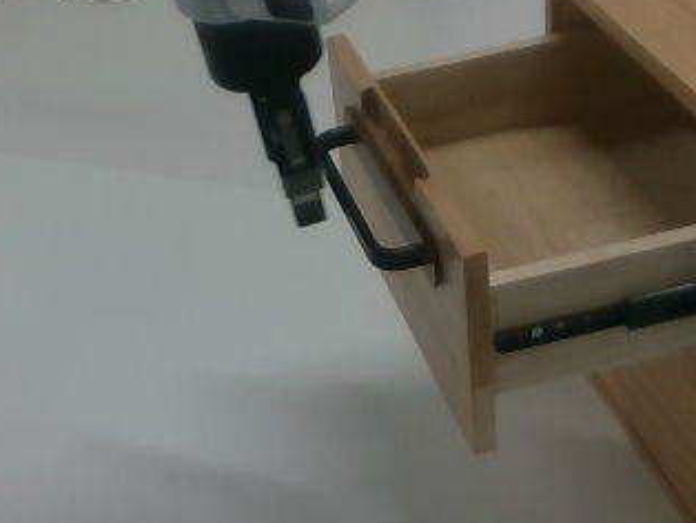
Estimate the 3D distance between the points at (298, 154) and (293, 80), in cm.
4.4
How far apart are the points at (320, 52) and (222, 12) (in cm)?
7.9
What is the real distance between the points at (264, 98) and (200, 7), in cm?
7.2
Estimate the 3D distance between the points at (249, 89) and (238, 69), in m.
0.015
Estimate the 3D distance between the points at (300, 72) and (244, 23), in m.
0.046
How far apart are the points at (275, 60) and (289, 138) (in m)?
0.050
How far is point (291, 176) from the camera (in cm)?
82.9
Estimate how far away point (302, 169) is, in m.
0.824
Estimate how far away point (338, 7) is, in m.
0.740
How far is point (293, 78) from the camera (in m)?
0.812
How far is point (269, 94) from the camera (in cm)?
81.4
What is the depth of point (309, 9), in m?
0.743
